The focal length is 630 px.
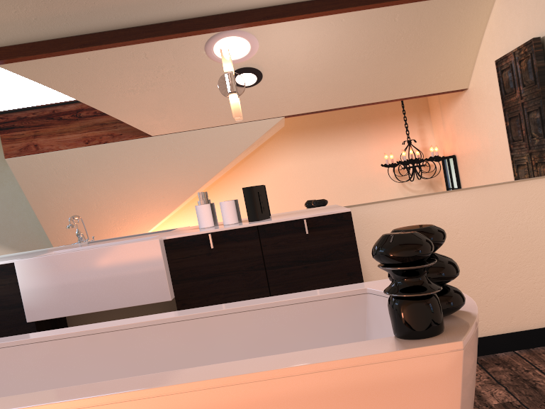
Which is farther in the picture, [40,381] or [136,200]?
[136,200]

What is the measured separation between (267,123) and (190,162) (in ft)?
1.37

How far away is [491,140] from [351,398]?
2221 millimetres

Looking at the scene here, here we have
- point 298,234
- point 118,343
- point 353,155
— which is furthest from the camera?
point 353,155

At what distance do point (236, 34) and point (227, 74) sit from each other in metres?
0.23

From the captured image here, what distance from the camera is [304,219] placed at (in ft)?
8.91

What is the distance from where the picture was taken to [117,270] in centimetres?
266

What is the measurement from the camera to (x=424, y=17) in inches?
121

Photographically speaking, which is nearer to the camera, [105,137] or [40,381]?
[40,381]

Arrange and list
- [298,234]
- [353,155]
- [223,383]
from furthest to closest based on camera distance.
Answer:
1. [353,155]
2. [298,234]
3. [223,383]

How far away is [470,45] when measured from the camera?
10.0ft

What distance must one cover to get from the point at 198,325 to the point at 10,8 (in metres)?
2.08

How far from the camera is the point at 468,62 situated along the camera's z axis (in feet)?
10.0

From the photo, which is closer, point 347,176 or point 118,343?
point 118,343

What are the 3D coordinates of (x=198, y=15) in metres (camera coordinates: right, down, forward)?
(-0.36, -0.91, 3.08)

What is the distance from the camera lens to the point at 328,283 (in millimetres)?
2727

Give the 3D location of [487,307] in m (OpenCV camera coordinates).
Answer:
(1.07, 0.51, 3.10)

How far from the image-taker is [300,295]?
6.14 ft

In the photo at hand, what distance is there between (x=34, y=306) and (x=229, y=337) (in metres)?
1.21

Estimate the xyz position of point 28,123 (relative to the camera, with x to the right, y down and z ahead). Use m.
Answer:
(-1.18, -0.39, 3.09)

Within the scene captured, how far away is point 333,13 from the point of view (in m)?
3.08

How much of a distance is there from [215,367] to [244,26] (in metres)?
2.20

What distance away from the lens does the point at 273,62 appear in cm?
307
